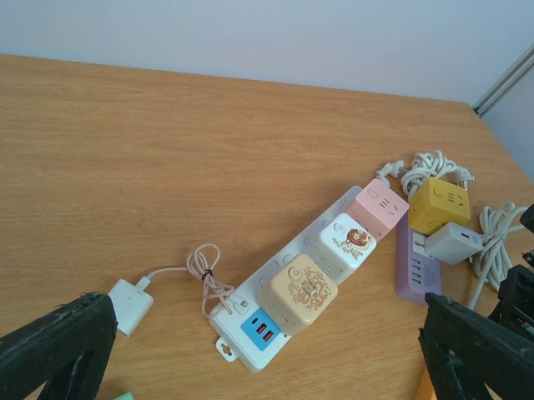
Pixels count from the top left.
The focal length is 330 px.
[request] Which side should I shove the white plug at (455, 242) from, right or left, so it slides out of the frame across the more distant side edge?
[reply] Right
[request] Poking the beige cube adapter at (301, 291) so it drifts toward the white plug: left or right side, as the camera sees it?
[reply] Left
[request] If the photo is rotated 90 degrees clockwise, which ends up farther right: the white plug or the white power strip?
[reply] The white plug
